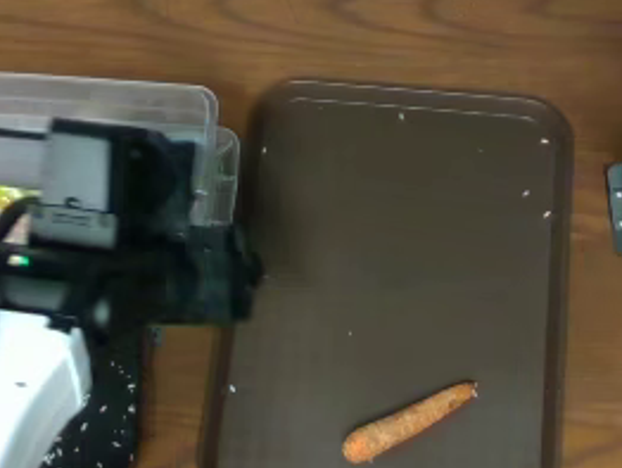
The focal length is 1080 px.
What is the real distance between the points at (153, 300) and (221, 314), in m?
0.056
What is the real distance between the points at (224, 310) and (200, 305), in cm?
1.8
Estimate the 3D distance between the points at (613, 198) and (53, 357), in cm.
39.8
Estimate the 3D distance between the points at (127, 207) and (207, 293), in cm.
10.5
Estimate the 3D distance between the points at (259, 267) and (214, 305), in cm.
9.0
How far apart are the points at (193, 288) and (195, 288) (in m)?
0.003
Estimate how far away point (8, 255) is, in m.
0.571
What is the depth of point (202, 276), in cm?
72.3
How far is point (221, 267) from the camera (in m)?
0.716
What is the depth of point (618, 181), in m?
0.736
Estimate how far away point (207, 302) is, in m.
0.723
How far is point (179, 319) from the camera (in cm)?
73.2
